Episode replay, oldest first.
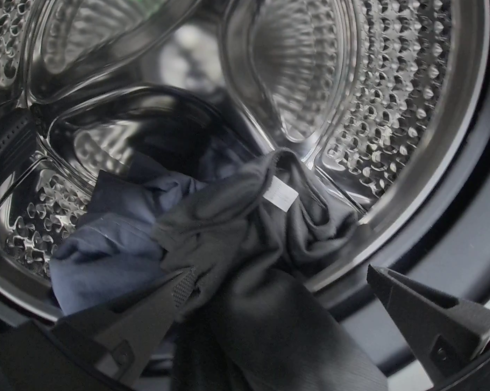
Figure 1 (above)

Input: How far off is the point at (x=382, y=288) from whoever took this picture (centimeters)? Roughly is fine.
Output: Around 7 centimeters.
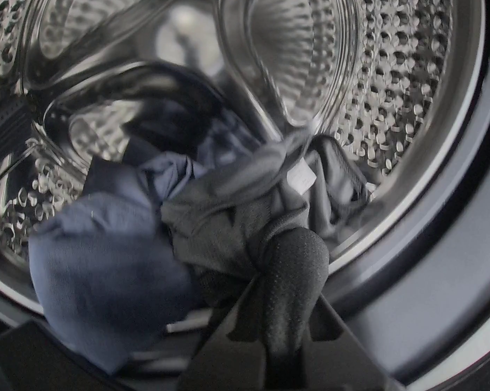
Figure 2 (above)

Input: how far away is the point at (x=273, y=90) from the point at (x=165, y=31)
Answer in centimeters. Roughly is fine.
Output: Around 16 centimeters.
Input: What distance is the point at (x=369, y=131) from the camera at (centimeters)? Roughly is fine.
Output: Around 26 centimeters.
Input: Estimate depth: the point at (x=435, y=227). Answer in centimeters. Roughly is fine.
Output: Around 6 centimeters.
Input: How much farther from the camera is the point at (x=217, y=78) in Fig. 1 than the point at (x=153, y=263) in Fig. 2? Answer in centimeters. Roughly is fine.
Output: 9 centimeters.
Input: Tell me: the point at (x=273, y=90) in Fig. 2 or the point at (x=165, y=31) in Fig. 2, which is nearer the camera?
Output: The point at (x=165, y=31) in Fig. 2.
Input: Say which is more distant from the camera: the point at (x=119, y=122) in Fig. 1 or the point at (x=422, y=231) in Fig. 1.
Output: The point at (x=119, y=122) in Fig. 1.
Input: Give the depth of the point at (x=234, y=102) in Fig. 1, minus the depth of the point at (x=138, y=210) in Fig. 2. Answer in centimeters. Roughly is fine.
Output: 8 centimeters.
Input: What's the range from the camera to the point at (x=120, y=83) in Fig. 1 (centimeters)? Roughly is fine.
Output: Around 18 centimeters.
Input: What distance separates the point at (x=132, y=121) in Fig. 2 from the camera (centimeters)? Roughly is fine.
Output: Around 24 centimeters.
